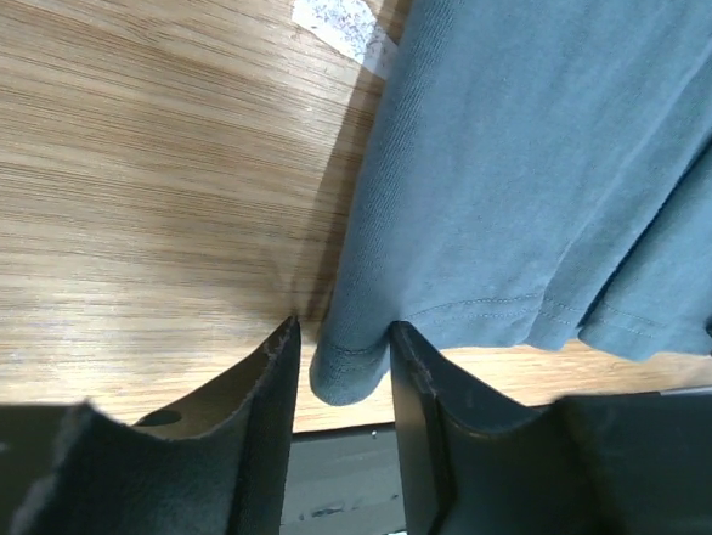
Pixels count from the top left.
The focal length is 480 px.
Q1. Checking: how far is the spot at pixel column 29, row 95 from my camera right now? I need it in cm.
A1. Close to 8.5 cm.

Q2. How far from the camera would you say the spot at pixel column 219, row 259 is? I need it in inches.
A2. Looks like 4.9 in.

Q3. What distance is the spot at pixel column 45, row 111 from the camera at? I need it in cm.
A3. It's about 8.8 cm away.

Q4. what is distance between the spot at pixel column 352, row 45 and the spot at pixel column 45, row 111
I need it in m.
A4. It comes to 0.062 m.

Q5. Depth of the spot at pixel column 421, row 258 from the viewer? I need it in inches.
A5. 5.6 in from the camera.

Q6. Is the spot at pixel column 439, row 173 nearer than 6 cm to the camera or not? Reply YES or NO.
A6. NO

